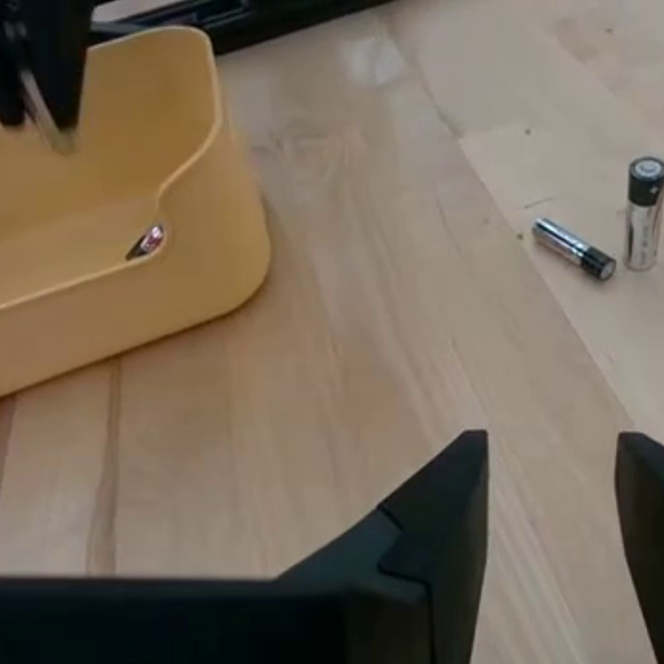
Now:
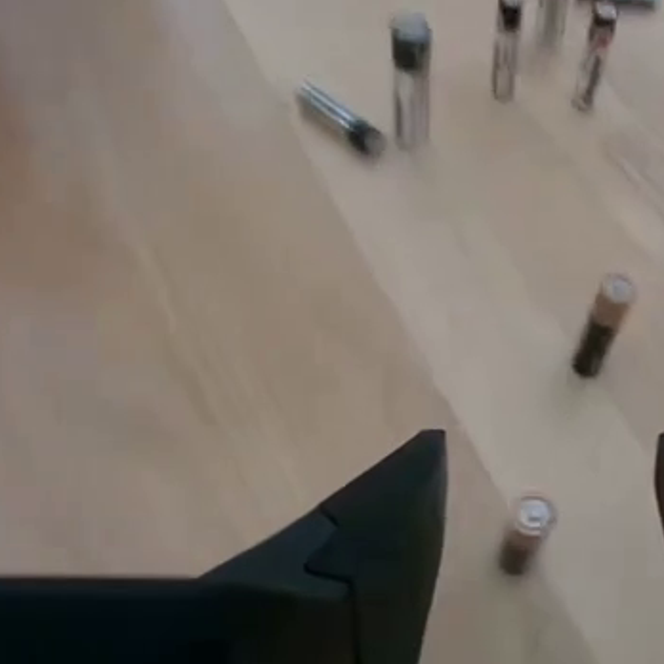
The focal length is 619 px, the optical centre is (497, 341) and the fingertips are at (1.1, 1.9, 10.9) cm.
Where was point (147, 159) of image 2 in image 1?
[406, 294]
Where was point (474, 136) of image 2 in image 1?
out of view
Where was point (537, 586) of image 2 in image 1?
out of view
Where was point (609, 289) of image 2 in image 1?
out of view
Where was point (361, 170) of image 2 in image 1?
[594, 292]
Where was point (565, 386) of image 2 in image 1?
out of view
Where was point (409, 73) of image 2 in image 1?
[644, 206]
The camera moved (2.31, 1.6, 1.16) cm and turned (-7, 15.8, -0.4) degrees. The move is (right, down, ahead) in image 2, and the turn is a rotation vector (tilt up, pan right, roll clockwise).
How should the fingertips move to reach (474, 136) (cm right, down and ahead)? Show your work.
In image 1: out of view, so can't triangulate
Estimated depth ≈ 26.0 cm
Right of the camera = (x - centre x) * depth / focal length = (474 - 497) * 26.0 / 619 = -1.0 cm
Down from the camera = (y - centre y) * depth / focal length = (136 - 341) * 26.0 / 619 = -8.6 cm
Offset = (right, down, depth) - fingertips = (-1.0, -8.6, 26.0) - (1.1, 1.9, 10.9) = (-2.1, -10.5, 15.1) cm
Would the fingertips close on that exact spot? no
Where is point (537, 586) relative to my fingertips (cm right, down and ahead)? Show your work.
In image 1: out of view, so can't triangulate
Estimated depth ≈ 16.7 cm
Right of the camera = (x - centre x) * depth / focal length = (537 - 497) * 16.7 / 619 = 1.1 cm
Down from the camera = (y - centre y) * depth / focal length = (586 - 341) * 16.7 / 619 = 6.6 cm
Offset = (right, down, depth) - fingertips = (1.1, 6.6, 16.7) - (1.1, 1.9, 10.9) = (0.0, 4.7, 5.8) cm
Would the fingertips close on that exact spot? no
